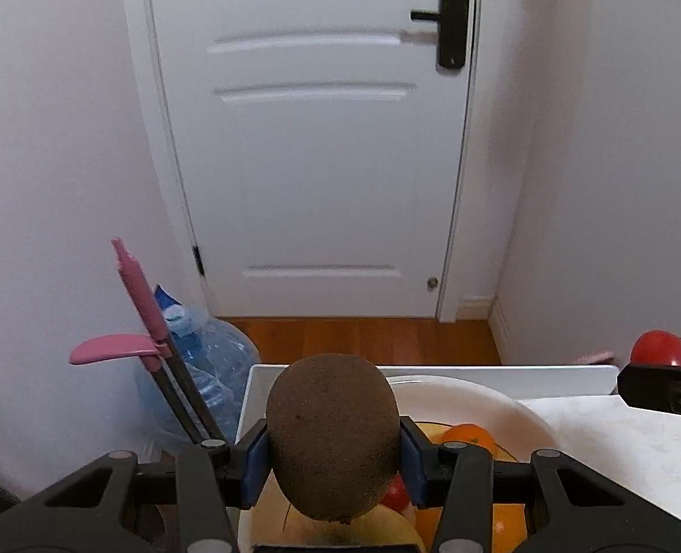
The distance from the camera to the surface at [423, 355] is 1315 millimetres.
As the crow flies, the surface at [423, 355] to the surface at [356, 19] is 987 millimetres.
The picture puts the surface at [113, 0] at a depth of 736 millimetres.
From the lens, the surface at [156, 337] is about 387 millimetres away.
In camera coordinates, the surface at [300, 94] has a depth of 978 millimetres.
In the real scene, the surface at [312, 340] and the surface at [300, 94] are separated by 760 millimetres, point to point.
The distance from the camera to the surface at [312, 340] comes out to 1363 millimetres.
